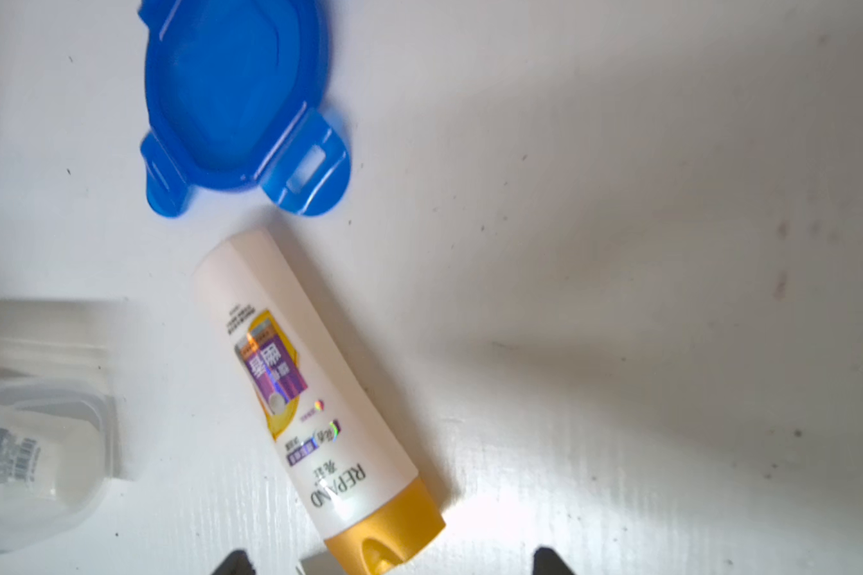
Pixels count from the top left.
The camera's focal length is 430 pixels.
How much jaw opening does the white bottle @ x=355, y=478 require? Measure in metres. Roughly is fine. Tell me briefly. 0.03 metres, roughly.
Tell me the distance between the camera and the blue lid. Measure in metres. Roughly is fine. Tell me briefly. Looks like 0.16 metres.
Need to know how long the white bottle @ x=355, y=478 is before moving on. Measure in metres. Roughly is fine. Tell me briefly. 0.12 metres.
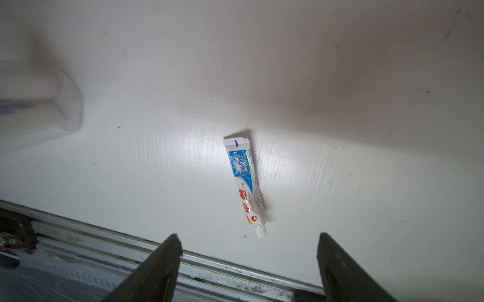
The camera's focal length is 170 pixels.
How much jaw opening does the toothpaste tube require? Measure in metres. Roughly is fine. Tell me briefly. 0.02 metres, roughly.
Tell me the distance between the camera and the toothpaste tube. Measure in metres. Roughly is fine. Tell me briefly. Looks like 0.17 metres.
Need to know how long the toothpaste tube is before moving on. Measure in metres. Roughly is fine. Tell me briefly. 0.12 metres.
